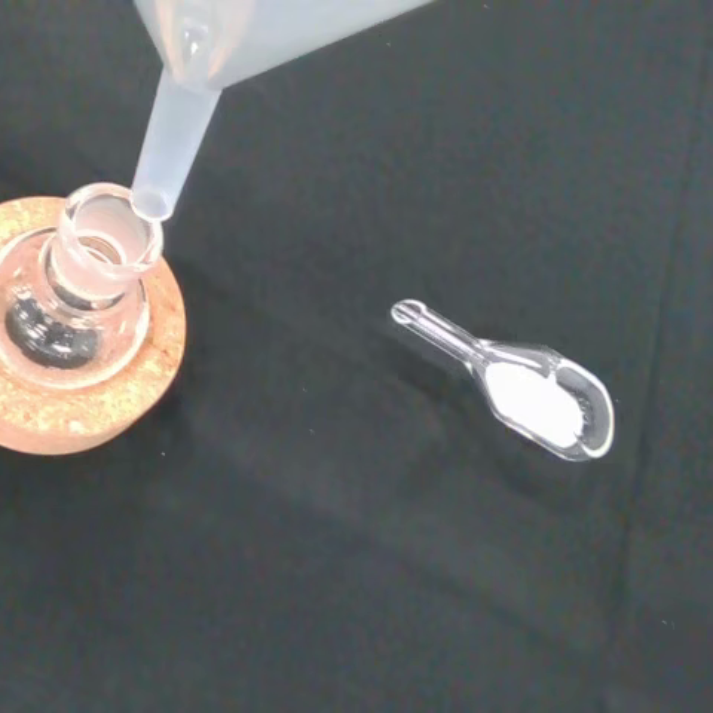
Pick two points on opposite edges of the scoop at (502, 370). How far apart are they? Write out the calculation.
Physical size ≈ 10.7 cm
Endpoints: (394, 306), (612, 437)
Apparent size = √((612 - 394)² + (437 - 306)²) = 254 px
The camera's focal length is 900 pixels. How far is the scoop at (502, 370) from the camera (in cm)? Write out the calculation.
Depth = focal length × physical size / apparent size = 900 × 10.7 / 254 = 37.9 cm
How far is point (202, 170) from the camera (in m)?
0.35
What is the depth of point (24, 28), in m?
0.34
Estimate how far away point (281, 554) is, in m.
0.32
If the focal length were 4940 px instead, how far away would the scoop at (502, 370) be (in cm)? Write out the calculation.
Depth = focal length × physical size / apparent size = 4940 × 10.7 / 254 = 208.1 cm
